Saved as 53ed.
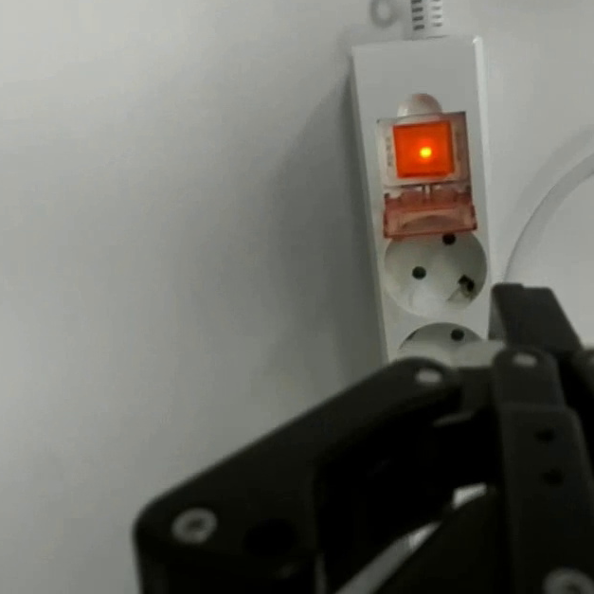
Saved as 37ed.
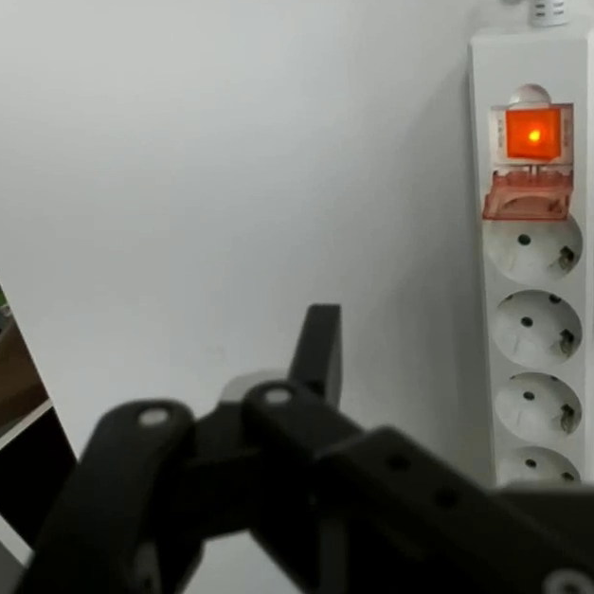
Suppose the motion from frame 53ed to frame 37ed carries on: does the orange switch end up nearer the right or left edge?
right
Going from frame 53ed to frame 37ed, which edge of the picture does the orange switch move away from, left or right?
left
